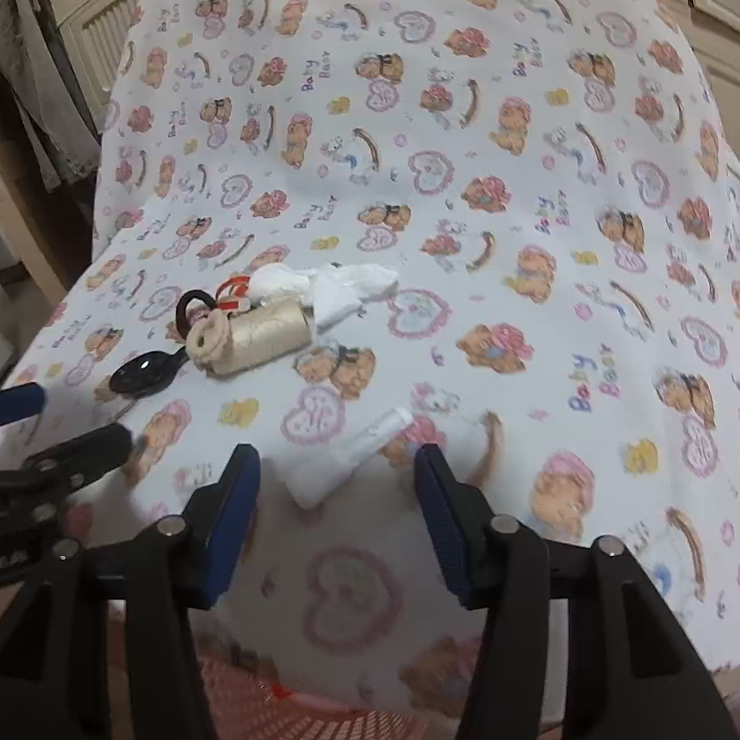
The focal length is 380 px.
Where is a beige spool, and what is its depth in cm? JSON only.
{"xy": [224, 346], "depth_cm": 16.1}
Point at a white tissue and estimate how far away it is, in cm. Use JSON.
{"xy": [333, 293], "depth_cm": 17.9}
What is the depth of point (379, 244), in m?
0.228
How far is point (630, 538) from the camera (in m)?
0.088
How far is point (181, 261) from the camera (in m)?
0.269
